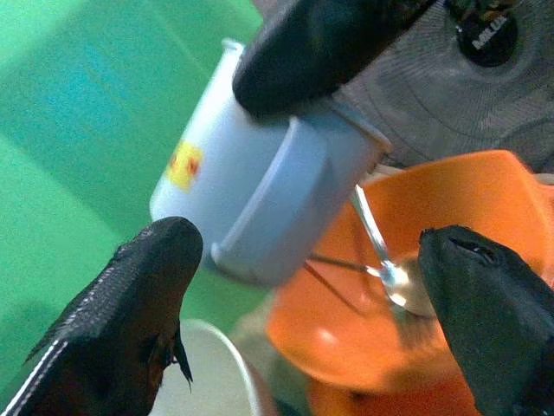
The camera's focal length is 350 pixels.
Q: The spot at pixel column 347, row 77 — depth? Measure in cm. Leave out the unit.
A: 9.9
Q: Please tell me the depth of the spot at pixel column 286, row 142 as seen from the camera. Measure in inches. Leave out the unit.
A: 4.2
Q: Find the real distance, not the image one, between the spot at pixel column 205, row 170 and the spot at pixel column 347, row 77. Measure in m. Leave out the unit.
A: 0.054
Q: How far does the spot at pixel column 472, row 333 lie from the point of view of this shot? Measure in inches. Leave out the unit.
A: 3.0
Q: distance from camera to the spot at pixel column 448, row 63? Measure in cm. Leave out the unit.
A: 48.3
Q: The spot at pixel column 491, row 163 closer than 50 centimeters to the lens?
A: Yes.
